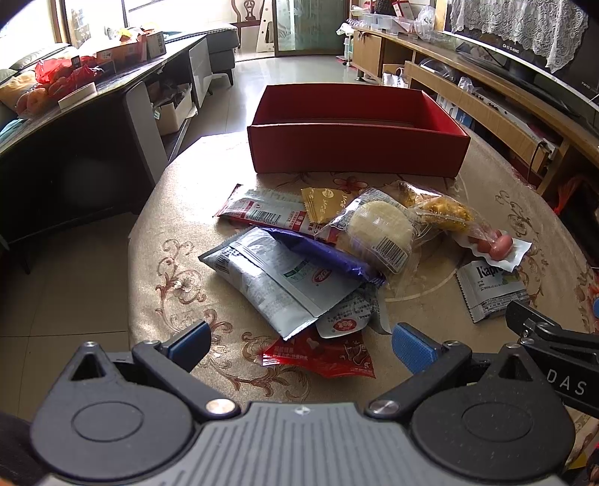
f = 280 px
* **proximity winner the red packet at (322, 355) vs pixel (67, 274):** The red packet at (322, 355)
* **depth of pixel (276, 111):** 42.3 centimetres
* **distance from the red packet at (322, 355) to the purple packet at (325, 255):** 6.7 centimetres
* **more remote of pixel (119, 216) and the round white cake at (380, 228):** Pixel (119, 216)
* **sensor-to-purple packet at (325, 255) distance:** 18.6 centimetres
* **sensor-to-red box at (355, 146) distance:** 30.6 centimetres
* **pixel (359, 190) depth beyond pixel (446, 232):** 6.0 centimetres
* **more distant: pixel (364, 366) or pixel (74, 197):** Pixel (74, 197)
